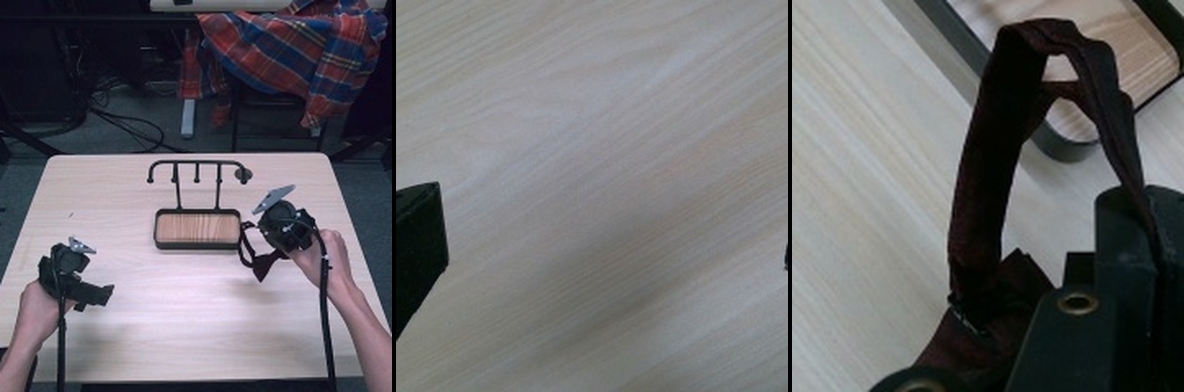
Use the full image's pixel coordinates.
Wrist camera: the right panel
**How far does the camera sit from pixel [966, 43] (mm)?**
approx. 247 mm

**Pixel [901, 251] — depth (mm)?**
approx. 234 mm

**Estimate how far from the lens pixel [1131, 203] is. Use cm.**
approx. 10.0 cm

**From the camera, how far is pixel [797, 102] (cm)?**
approx. 24.9 cm

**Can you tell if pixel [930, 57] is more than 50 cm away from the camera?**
no

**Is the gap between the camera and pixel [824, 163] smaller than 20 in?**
yes

